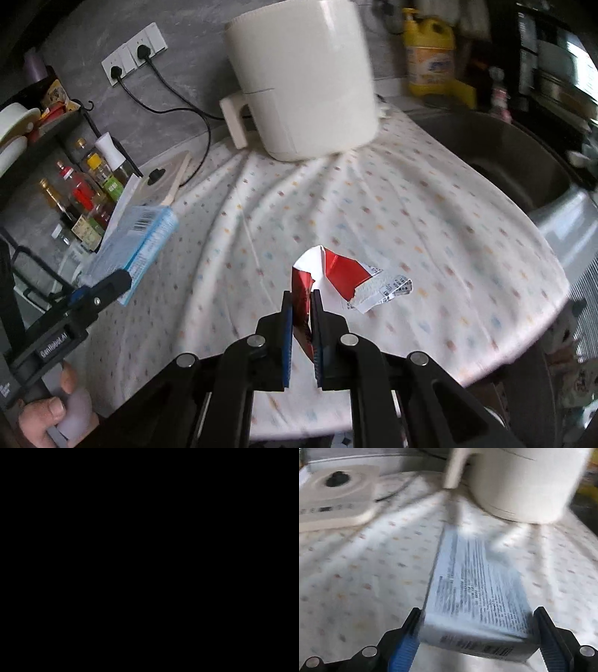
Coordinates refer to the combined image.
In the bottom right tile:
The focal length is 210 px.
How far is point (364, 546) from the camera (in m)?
0.268
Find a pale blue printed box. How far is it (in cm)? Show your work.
Pixel: (474, 595)
Edge pixels: (429, 581), (529, 605)
Size in pixels = sqrt((529 - 429)^2 + (605 - 581)^2) = 103 px
Physical size ≈ 5.8 cm
Distance from the camera = focal length * physical size / size in pixels = 210 * 5.8 / 103 = 11.8 cm
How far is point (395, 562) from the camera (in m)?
0.266
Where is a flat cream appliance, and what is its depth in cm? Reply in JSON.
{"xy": [331, 500], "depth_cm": 29.0}
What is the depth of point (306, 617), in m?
0.171
